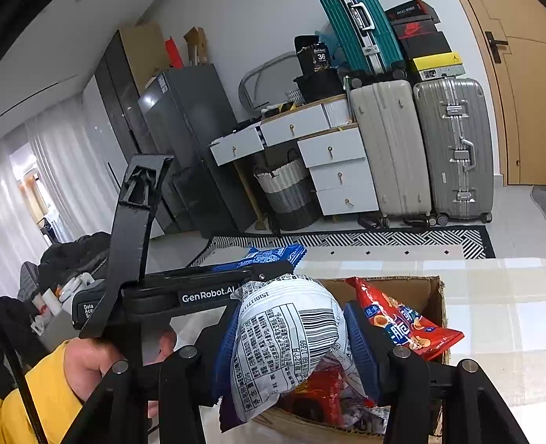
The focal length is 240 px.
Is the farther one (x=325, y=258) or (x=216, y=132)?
(x=216, y=132)

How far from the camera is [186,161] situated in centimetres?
190.8

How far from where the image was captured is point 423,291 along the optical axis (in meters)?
0.20

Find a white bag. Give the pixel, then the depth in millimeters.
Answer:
(287, 340), 84 millimeters

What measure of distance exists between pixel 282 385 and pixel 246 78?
6.897 ft

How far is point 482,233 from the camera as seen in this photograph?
2.880ft

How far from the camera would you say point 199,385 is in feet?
0.20

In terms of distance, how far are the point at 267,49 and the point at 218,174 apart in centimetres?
109.9

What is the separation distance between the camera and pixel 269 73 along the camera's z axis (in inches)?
64.10

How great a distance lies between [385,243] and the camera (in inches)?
45.76

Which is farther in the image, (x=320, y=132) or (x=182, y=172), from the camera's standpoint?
(x=182, y=172)

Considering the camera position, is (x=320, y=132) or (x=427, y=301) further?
(x=320, y=132)

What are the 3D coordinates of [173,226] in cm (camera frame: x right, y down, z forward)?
(-119.5, 3.8, 274.0)

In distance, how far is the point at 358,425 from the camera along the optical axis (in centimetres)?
15.8

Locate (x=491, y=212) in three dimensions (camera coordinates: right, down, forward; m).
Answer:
(1.260, -0.100, 0.971)

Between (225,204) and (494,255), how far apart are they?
183.3 centimetres

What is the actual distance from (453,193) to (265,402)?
130.1 centimetres

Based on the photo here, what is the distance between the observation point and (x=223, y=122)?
1.92 meters
